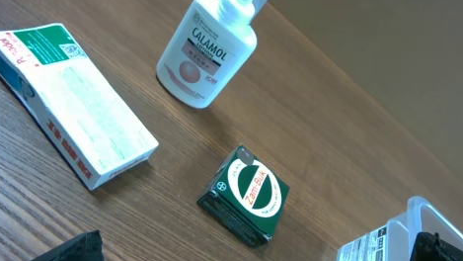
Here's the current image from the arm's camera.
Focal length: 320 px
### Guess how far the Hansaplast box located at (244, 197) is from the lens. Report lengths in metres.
approx. 0.253 metres

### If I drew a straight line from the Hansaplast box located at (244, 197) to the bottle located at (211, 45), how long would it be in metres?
approx. 0.124 metres

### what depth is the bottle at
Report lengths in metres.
approx. 0.260 metres

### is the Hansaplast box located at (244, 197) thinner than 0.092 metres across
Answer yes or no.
yes

